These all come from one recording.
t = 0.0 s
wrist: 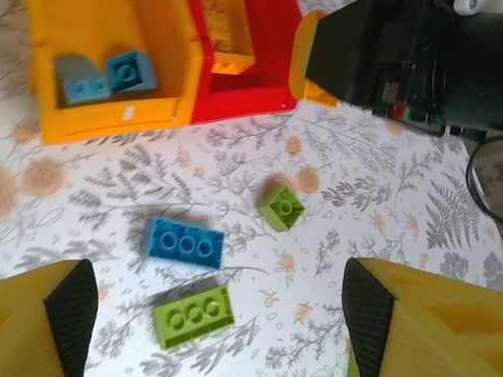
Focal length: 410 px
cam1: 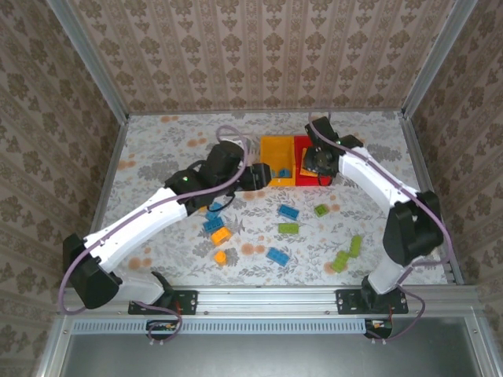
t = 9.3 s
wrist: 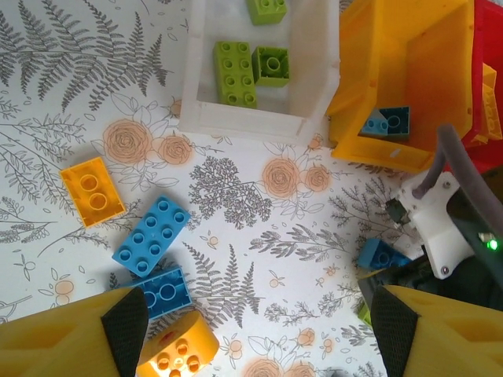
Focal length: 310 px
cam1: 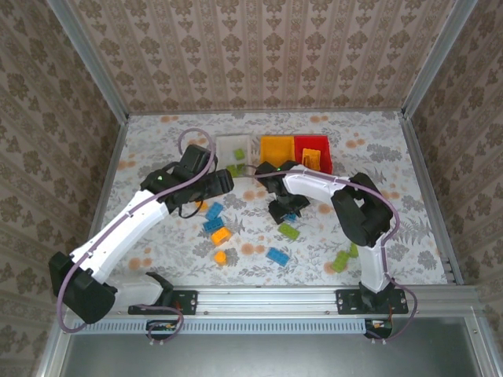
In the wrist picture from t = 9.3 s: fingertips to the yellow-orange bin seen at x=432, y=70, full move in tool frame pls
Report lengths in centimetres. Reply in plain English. 19.3 centimetres to the right, 4.3 centimetres up and 28.7 centimetres forward in the hand's frame.
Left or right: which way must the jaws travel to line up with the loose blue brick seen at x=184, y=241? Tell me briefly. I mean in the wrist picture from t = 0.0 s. Easy: left.
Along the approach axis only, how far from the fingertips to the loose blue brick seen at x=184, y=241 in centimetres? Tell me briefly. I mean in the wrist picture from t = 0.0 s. Roughly 18.9 centimetres ahead of the tips.
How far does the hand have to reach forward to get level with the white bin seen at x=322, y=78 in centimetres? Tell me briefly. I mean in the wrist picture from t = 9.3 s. 19.7 centimetres from the fingertips.
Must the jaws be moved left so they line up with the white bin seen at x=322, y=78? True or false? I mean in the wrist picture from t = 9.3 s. false
